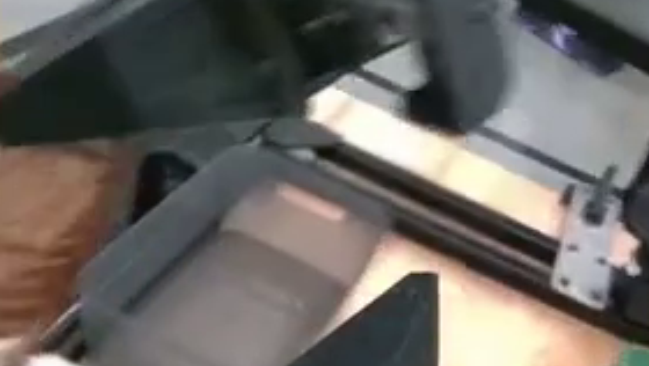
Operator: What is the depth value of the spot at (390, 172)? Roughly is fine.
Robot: 29 inches
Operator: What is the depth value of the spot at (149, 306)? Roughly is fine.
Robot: 22 inches
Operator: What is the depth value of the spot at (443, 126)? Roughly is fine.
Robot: 7 inches
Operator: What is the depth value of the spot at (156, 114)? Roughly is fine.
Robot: 8 inches
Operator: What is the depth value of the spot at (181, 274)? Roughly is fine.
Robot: 23 inches
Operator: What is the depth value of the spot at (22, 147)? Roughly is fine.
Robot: 8 inches
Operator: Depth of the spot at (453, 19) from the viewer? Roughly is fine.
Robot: 6 inches
